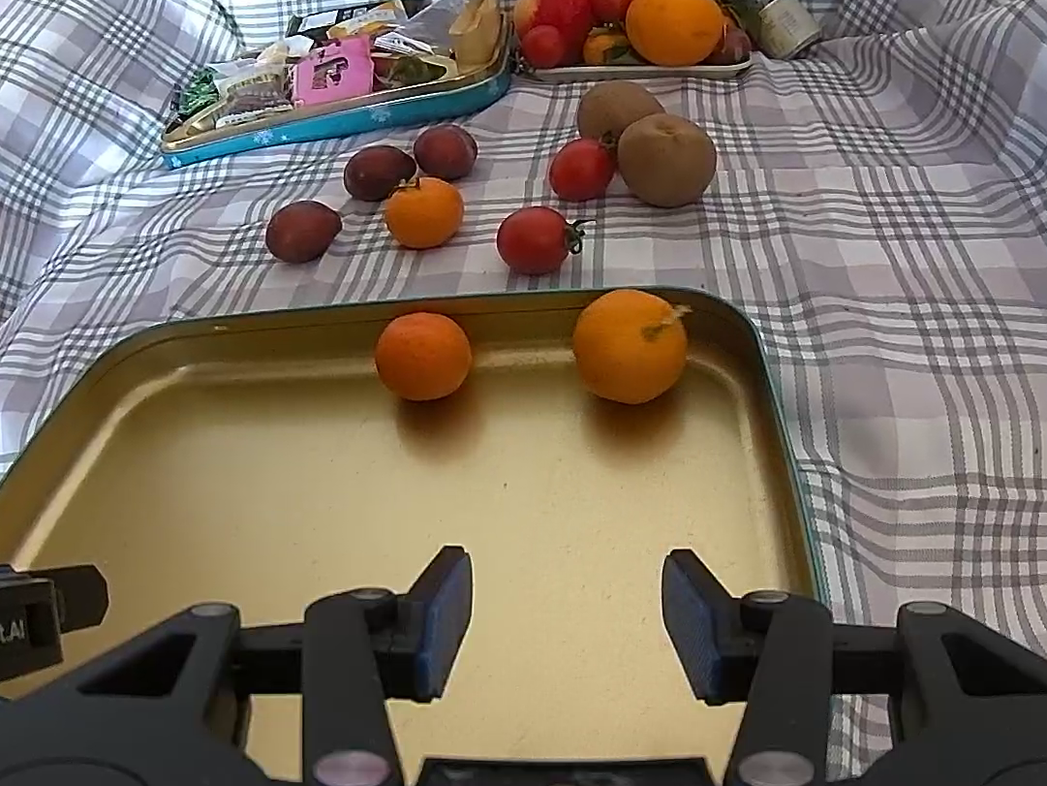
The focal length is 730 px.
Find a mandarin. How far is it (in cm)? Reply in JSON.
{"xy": [422, 212], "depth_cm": 37.9}
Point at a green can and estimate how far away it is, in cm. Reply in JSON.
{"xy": [769, 9], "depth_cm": 55.4}
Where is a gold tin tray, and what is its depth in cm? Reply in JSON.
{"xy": [784, 459], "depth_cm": 23.2}
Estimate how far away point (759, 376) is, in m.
0.26
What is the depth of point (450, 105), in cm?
50.3
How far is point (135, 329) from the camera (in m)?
0.38
